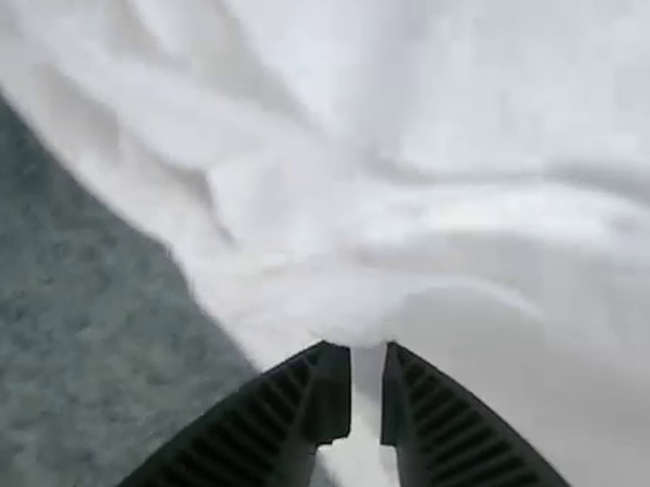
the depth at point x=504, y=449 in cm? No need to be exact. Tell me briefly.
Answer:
That's 10 centimeters.
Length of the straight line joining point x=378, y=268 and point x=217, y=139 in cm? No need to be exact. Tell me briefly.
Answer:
~4 centimeters
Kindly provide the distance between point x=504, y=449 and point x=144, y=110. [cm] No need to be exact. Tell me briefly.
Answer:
Approximately 9 centimeters.
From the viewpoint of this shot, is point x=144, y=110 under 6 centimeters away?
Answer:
No.
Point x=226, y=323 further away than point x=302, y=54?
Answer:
Yes.
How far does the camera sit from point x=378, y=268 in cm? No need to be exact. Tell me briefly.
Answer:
14 centimeters.
